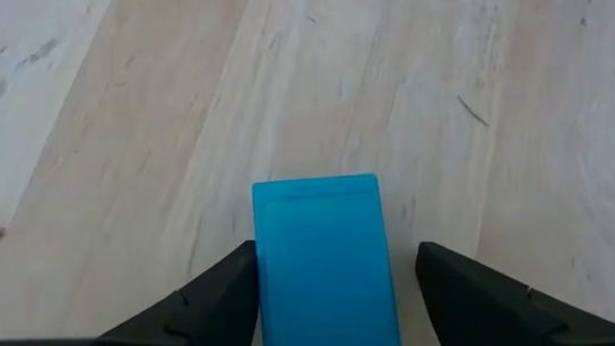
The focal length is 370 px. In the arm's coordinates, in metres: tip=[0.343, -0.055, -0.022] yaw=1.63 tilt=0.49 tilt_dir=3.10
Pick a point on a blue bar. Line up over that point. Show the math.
Blue bar: pixel (328, 281)
Spot straight below the gripper: (337, 255)
Gap right in the image ≈ -0.005 m
Gap up in the image ≈ -0.006 m
Image right, in the arm's axes = (cos(yaw), sin(yaw)) = (cos(1.63), sin(1.63)) = (-0.059, 0.998)
Image up, in the arm's axes = (-sin(yaw), cos(yaw)) = (-0.998, -0.059)
Move = gap right · image right + gap up · image up = -0.005 · (-0.059, 0.998) + (-0.006) · (-0.998, -0.059) = (0.006, -0.005) m
Goal = tip + move = (0.343, -0.055) + (0.006, -0.005) = (0.349, -0.060) m
Distance to move = √(0.006² + (-0.005)²) = 0.008 m
Lined up before moving (within 0.02 m)? 0.008 < 0.02, so yes
